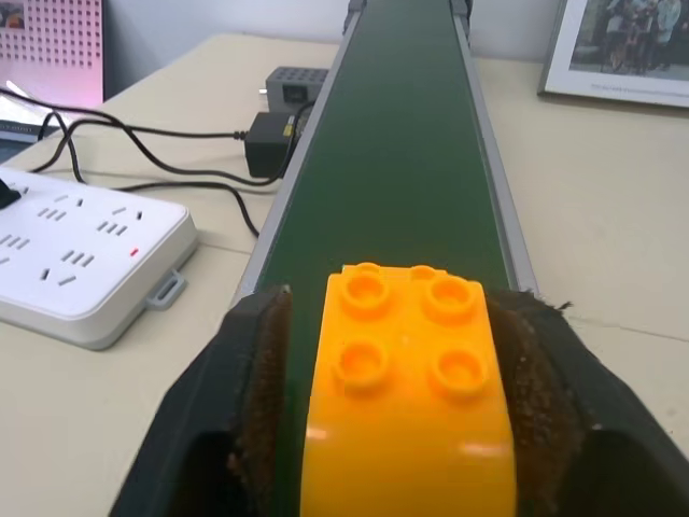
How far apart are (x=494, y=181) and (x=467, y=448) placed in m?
0.139

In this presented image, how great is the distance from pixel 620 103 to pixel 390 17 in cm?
24.7

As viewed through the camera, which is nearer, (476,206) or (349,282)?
(349,282)

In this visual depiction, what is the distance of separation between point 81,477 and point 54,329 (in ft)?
0.237

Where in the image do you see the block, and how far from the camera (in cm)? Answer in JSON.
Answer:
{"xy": [408, 393], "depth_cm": 7.3}

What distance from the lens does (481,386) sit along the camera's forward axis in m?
0.072

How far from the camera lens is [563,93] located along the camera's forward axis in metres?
0.416

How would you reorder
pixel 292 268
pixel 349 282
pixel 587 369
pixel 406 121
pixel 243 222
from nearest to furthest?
1. pixel 587 369
2. pixel 349 282
3. pixel 292 268
4. pixel 406 121
5. pixel 243 222

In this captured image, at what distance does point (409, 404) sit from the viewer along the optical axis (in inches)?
2.83

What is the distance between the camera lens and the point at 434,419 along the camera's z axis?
0.070m

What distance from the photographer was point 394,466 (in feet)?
0.224

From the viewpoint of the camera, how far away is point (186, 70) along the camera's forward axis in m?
0.490

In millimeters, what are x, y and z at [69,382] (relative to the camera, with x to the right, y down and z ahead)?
(-124, 55, 190)

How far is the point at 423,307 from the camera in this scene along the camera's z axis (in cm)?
8.5

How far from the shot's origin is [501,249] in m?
0.151

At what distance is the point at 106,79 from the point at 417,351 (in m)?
0.778

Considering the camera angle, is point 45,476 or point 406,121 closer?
point 45,476

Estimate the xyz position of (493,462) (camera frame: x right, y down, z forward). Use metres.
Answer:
(0.024, 0.033, 0.069)
